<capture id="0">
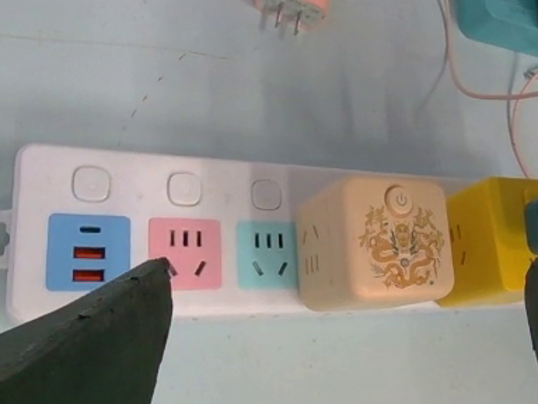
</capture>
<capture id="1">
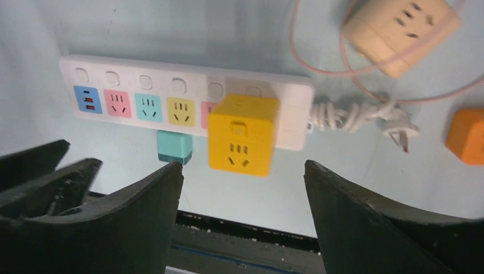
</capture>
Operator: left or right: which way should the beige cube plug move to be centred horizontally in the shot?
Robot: Left
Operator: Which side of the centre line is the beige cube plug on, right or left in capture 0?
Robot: Right
